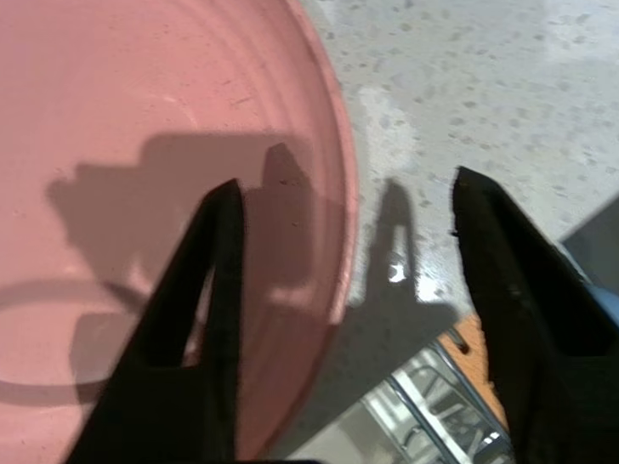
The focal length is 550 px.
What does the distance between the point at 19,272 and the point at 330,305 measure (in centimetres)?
10.2

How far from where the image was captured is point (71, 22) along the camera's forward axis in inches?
7.23

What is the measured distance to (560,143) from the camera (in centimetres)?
18.1

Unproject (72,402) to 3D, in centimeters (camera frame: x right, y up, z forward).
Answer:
(-7.4, -5.3, 17.4)

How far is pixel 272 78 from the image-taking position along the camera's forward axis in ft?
0.567

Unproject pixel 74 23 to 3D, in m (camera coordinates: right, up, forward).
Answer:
(-0.079, 0.070, 0.184)

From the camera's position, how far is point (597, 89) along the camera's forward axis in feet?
0.596

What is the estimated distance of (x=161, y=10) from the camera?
0.183m

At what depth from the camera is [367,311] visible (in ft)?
0.586

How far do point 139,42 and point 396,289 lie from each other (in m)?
0.118

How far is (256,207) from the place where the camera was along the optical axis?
0.563 ft

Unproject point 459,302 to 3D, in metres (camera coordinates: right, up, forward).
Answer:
(0.048, -0.022, 0.178)

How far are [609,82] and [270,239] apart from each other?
0.406ft

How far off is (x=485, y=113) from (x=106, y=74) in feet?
0.416

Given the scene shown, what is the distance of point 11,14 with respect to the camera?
184 mm

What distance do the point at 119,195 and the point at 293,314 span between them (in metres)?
0.069

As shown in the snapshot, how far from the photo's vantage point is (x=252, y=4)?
17.1 centimetres
